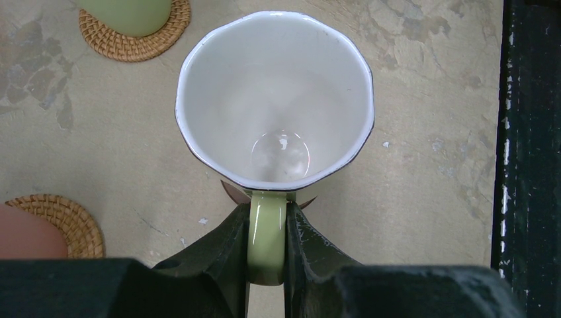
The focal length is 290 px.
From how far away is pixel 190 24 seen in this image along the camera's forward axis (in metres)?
0.266

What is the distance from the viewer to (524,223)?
230 millimetres

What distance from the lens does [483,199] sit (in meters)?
0.236

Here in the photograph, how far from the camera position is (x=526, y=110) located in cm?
25.3

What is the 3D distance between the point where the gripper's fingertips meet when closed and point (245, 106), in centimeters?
5.7

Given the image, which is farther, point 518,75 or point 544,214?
point 518,75

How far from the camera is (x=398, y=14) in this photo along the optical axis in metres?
0.276

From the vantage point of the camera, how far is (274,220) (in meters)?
0.117

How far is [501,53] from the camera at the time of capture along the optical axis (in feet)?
0.887

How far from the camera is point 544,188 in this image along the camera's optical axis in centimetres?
23.7

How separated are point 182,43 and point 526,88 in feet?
1.048

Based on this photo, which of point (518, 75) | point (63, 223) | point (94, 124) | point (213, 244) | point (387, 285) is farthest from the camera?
point (518, 75)

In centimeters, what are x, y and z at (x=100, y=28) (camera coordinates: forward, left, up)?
(25.6, 16.8, 12.1)

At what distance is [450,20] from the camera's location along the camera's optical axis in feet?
0.910

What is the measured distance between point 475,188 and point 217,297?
25.0 centimetres

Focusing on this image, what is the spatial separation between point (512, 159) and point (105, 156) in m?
0.345

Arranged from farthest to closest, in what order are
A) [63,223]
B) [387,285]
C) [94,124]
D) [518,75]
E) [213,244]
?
1. [518,75]
2. [94,124]
3. [63,223]
4. [213,244]
5. [387,285]

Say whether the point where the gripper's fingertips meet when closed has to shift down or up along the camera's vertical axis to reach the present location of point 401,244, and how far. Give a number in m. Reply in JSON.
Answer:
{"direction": "down", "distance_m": 0.040}

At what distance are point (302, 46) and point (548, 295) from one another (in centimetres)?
26.2

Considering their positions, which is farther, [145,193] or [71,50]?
[71,50]

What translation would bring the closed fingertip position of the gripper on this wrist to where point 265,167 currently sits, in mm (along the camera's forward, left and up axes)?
(21, 4, 21)

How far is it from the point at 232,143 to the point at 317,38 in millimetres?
68

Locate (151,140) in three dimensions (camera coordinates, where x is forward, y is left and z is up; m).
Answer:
(0.238, 0.112, 0.018)

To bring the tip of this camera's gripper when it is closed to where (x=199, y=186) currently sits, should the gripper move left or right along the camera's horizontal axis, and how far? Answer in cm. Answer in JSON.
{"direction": "left", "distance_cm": 6.1}

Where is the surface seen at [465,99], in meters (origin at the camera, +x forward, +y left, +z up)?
(0.257, -0.165, 0.057)

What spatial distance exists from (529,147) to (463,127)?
5.8 cm

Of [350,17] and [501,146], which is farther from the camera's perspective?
[350,17]
